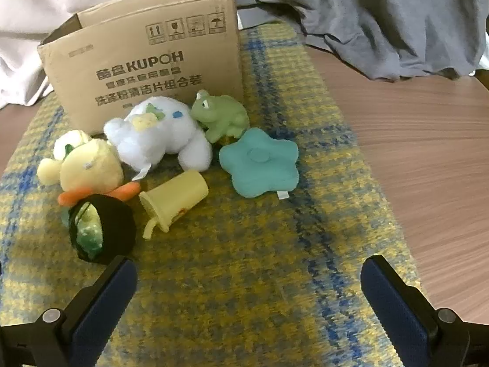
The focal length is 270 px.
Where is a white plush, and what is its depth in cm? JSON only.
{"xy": [143, 138], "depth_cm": 24.4}
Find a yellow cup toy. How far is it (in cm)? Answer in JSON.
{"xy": [169, 200], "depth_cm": 22.5}
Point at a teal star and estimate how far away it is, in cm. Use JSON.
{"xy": [260, 162], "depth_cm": 25.4}
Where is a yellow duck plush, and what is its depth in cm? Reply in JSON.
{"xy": [86, 166], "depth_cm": 21.5}
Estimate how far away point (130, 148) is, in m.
0.24
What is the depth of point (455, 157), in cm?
28.5
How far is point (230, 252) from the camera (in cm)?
22.5
